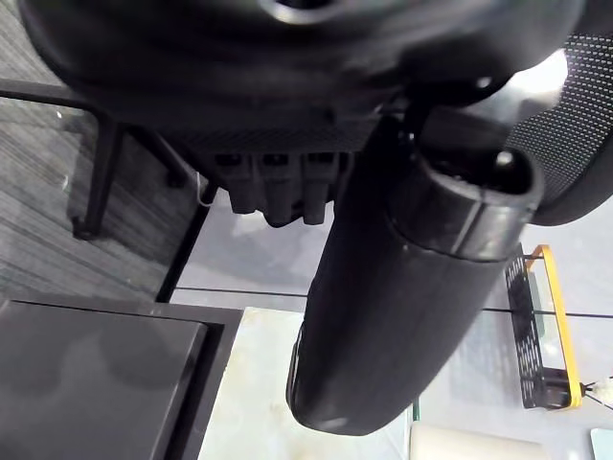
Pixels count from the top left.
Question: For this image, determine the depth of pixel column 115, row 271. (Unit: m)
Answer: Looks like 0.87 meters.

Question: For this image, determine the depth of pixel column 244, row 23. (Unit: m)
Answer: Looks like 0.04 meters.

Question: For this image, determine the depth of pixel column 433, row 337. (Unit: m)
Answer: Looks like 0.07 meters.

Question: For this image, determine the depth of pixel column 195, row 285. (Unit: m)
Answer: Looks like 0.97 meters.

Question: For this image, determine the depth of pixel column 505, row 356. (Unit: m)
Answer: Looks like 0.61 meters.

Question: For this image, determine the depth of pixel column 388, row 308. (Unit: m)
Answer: Looks like 0.06 meters.

